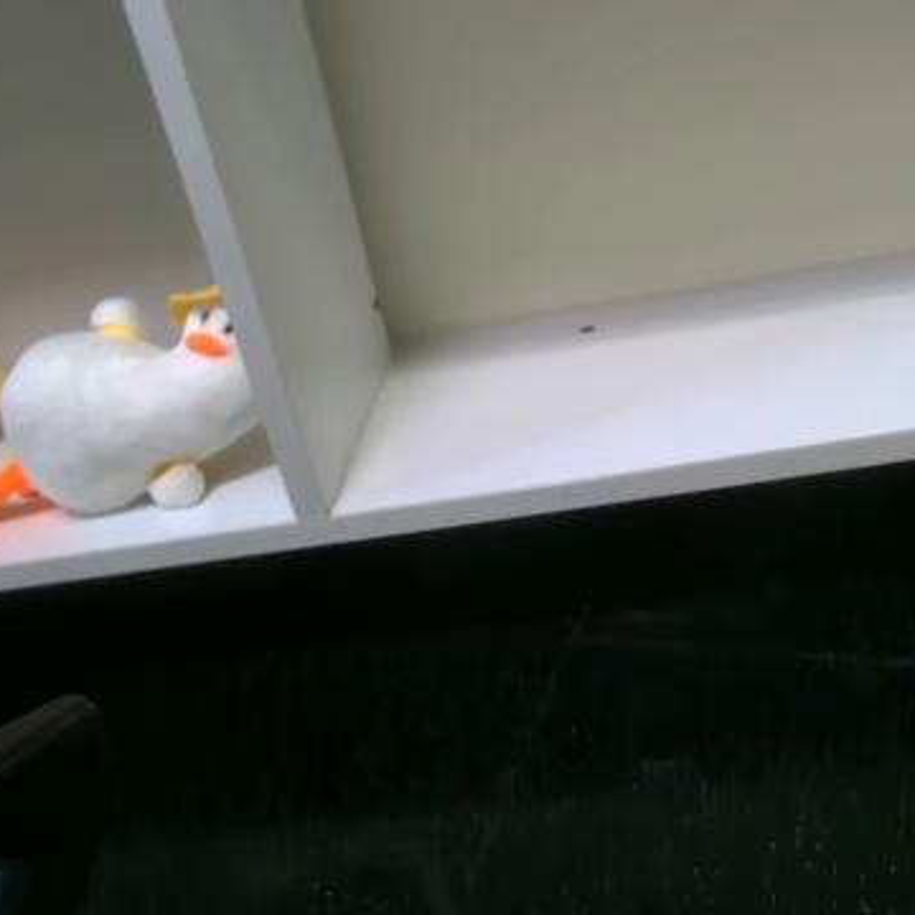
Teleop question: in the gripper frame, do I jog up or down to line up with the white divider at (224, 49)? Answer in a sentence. Go up.
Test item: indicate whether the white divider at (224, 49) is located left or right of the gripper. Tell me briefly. Left, that's it.
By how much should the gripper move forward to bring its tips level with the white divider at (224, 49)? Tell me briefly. Approximately 9.6 inches.
